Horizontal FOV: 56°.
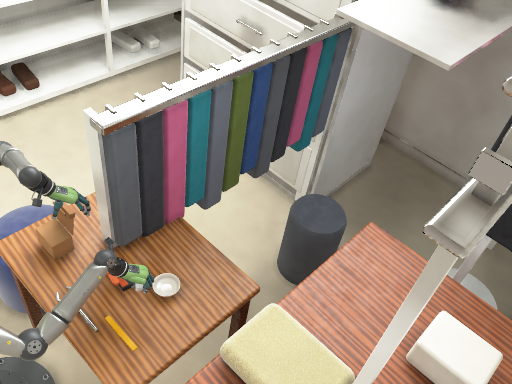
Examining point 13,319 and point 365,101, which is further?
point 365,101

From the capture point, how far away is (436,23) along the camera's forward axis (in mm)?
2130

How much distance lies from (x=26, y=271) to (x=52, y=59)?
291.7 cm

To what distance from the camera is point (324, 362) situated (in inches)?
57.16

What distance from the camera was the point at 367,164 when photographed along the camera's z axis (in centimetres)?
389.9

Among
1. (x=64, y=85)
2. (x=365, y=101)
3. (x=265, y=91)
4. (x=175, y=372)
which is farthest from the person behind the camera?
(x=64, y=85)

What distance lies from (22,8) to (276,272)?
115.90 inches

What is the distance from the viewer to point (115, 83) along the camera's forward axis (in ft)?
14.19

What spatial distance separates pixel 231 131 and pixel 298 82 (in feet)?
1.47

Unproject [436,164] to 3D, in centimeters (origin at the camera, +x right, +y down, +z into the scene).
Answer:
(147.7, -22.5, 397.1)

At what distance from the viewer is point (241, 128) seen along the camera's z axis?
2208mm

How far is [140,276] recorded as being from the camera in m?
1.71

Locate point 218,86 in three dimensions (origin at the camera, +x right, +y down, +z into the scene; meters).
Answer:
(-0.149, -0.418, 1.921)

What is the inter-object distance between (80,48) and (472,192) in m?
4.36

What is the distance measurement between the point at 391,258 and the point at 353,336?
394 mm

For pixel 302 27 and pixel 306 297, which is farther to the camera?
pixel 302 27

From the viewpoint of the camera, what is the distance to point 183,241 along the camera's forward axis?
2150 mm

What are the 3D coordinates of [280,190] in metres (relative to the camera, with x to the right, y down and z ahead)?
(0.183, -0.011, 3.621)

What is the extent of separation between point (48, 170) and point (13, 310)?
1.14 meters

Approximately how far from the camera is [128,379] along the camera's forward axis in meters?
1.69

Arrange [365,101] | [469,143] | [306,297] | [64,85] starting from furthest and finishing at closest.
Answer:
[64,85]
[469,143]
[365,101]
[306,297]

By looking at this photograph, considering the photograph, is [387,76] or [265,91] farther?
[387,76]

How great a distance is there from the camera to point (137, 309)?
1.89m
